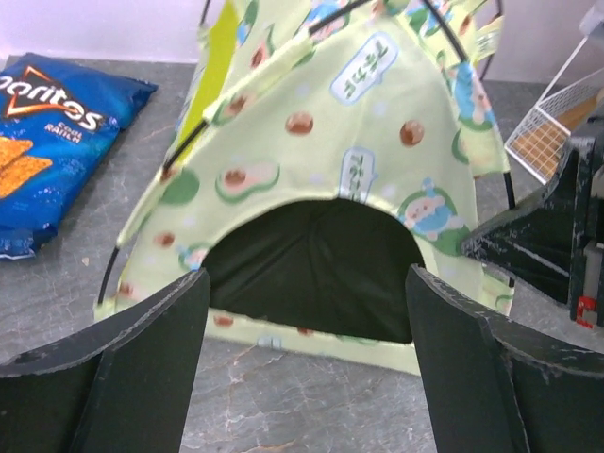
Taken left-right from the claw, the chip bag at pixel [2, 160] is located three hundred twenty-six millimetres to the left.
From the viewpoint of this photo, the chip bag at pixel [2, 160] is four hundred twenty-six millimetres away.
